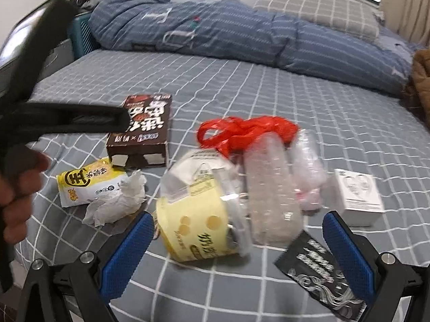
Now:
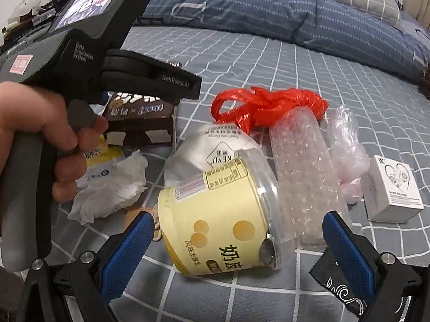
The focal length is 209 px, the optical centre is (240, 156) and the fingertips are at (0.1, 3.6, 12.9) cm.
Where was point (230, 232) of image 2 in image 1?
[204, 224]
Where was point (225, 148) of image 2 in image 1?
[207, 167]
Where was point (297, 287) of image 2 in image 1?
[263, 274]
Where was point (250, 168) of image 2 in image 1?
[219, 182]
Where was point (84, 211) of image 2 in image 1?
[97, 217]
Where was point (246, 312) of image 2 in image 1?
[223, 292]
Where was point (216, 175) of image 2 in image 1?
[196, 186]
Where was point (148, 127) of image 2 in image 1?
[145, 151]
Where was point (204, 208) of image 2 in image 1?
[188, 208]
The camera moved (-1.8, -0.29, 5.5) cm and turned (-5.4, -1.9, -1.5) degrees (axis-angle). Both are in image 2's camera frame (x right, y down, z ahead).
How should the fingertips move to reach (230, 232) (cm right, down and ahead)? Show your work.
In image 1: (204, 224)
Lens distortion: small
Without the rotation = (204, 224) rotated by (5.4, 1.9, 1.5) degrees = (210, 202)
Shift in y = 202 - 232 = -30 px
Pixels from centre = 202 - 156 = 46 px
Depth = (focal length * move down - pixels from centre * move ahead) / shift = (209 * (-0.29) - 46 * 5.5) / (-30) = (-60.61 - 253) / (-30) = -313.61 / (-30) = 10.5 cm
Right of the camera ≈ -0.5 cm
Down from the camera ≈ 4.0 cm
Offset = (right, down, depth) - fingertips = (-0.5, 4.0, 10.5) - (0.1, 3.6, 12.9) = (-0.6, 0.4, -2.4) cm
Between the fingers? yes
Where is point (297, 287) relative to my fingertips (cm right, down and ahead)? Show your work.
In image 1: (263, 274)
Lens distortion: too large to triangulate
Estimated depth ≈ 13.6 cm
Right of the camera ≈ 4.5 cm
Down from the camera ≈ 10.2 cm
Offset = (right, down, depth) - fingertips = (4.5, 10.2, 13.6) - (0.1, 3.6, 12.9) = (4.4, 6.6, 0.7) cm
Between the fingers? no
